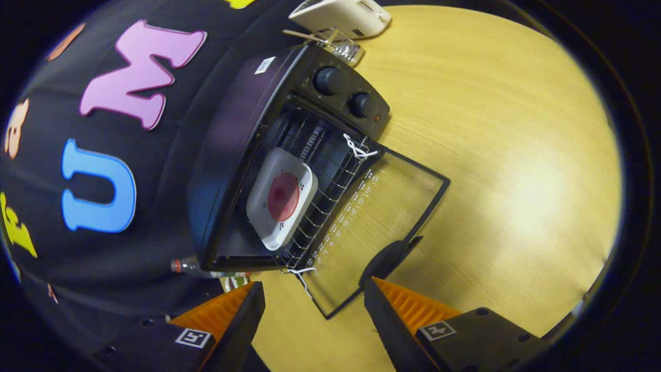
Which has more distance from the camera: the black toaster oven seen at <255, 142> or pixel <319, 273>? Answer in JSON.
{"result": "pixel <319, 273>"}
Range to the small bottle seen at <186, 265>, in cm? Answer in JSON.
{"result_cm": 30.9}
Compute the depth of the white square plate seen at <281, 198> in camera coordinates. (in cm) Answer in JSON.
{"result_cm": 32.8}
